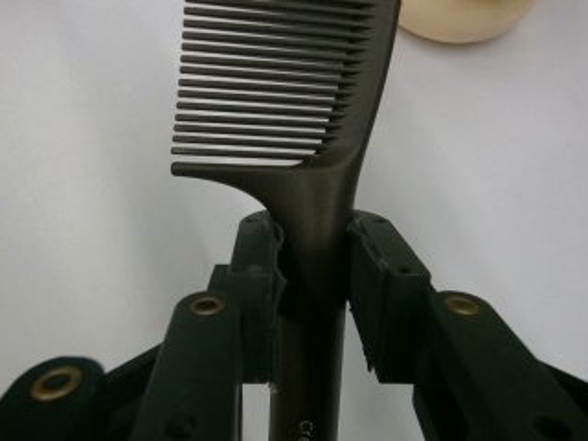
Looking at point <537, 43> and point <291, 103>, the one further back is point <537, 43>.
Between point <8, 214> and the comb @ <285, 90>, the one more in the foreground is the comb @ <285, 90>.
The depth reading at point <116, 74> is 20.4 centimetres.
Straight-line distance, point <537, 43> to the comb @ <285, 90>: 22.7 centimetres.
